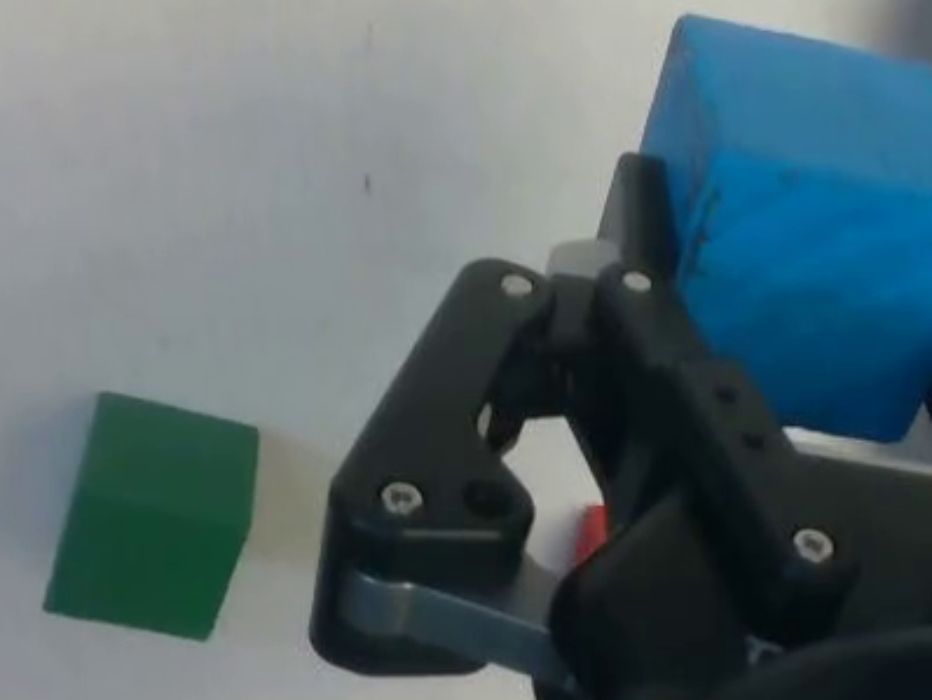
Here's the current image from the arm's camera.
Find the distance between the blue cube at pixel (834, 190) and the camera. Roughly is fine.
~0.19 m

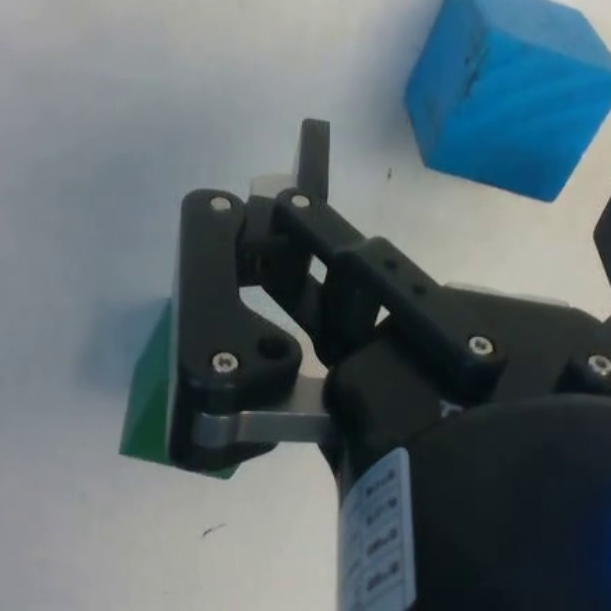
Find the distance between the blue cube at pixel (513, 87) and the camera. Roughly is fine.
~0.26 m

